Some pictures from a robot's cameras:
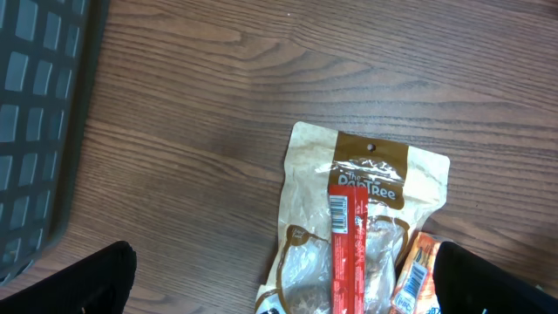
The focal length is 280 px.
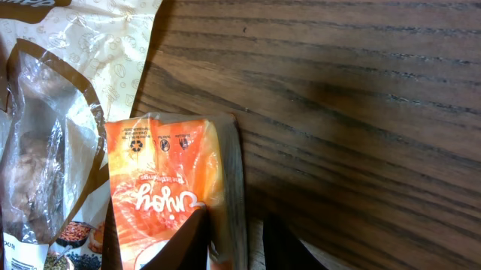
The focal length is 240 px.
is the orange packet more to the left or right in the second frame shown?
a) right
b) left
b) left
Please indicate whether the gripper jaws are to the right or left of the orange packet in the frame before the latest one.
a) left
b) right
a) left
